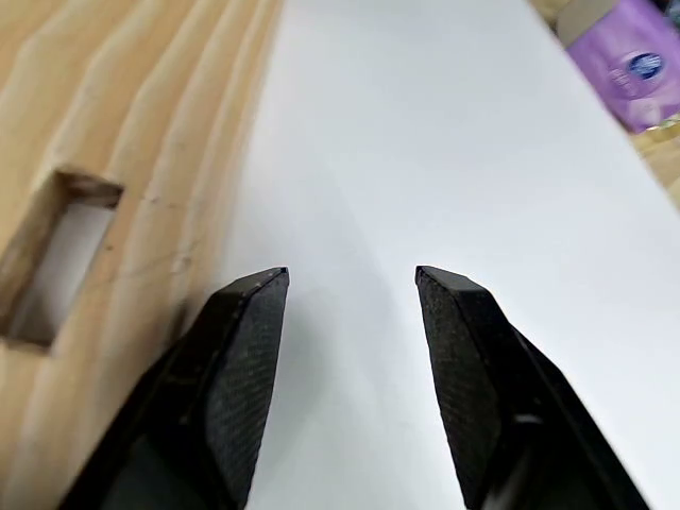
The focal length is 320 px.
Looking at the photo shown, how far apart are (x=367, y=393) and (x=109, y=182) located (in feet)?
0.324

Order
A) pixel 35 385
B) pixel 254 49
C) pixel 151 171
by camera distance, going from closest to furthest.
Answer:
1. pixel 35 385
2. pixel 151 171
3. pixel 254 49

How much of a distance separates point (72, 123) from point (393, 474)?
13.9 cm

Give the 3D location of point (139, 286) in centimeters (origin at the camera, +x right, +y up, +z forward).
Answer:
(-5.2, -0.6, 8.0)

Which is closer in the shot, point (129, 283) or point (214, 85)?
point (129, 283)

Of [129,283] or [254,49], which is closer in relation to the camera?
[129,283]

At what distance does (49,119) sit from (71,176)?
0.70 inches

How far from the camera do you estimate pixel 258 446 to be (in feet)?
0.254

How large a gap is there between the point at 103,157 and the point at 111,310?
0.042 meters

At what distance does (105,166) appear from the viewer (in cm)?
8.6

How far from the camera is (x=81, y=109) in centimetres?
9.0

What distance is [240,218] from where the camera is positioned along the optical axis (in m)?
0.111

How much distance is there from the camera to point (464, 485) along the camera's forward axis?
0.066 m

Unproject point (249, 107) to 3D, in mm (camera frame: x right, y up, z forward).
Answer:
(-39, 63, 130)

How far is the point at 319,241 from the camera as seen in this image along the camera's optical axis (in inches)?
4.99

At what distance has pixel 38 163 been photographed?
0.255 ft

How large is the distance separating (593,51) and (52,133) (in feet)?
1.250

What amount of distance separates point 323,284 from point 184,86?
0.084m

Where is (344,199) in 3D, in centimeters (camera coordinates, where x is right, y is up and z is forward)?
(-0.1, 2.8, 14.0)

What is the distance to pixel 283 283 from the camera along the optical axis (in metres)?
0.098

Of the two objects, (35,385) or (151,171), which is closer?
(35,385)

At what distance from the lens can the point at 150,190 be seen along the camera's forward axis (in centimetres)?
9.0

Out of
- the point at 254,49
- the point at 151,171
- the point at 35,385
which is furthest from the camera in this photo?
the point at 254,49
